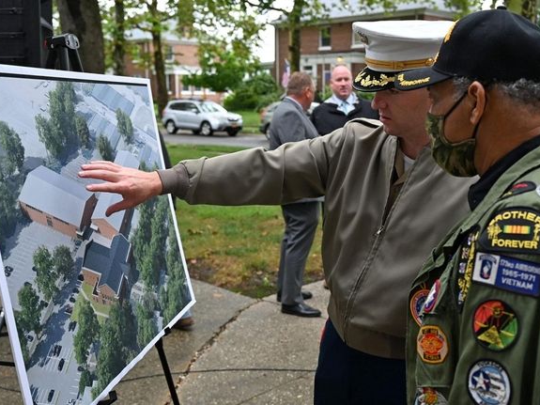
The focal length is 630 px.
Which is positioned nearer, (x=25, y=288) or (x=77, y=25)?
(x=25, y=288)

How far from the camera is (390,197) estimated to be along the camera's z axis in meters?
2.11

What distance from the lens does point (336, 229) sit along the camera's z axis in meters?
2.24

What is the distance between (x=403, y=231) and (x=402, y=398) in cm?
61

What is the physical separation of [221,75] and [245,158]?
3961 centimetres

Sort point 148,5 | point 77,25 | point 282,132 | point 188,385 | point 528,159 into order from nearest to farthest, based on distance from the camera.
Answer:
point 528,159, point 188,385, point 282,132, point 77,25, point 148,5

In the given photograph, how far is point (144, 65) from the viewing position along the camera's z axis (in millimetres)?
27723

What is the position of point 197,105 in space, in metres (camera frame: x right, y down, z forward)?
(-2.99, -4.01, 26.18)

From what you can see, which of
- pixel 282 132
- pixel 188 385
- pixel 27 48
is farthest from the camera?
pixel 282 132

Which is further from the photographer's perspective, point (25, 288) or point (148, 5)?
point (148, 5)

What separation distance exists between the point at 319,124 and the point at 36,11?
2.96 m

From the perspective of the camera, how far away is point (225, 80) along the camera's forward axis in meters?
41.3

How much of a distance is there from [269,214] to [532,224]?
7.80 metres

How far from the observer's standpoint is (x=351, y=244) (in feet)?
7.03

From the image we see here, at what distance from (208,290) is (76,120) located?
3.53 metres

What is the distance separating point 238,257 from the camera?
6574 mm

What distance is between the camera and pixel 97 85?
247 centimetres

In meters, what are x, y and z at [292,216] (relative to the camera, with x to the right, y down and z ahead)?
(0.18, 0.11, 4.93)

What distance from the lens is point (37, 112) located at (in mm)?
2078

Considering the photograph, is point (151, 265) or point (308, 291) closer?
point (151, 265)

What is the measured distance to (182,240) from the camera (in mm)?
7326

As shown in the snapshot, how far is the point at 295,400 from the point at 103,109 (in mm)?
2086

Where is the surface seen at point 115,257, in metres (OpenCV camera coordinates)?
(-0.58, 0.20, 2.38)
